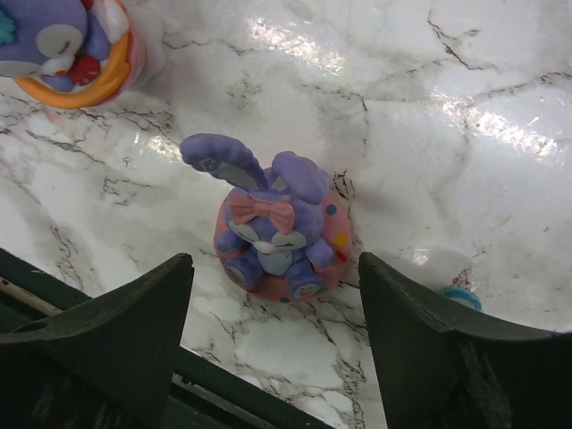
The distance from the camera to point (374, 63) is 145 mm.
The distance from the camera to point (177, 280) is 131 mm.
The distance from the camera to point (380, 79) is 146 mm.
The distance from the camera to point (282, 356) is 188 mm.
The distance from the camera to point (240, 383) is 201 mm.
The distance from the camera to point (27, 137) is 186 mm.
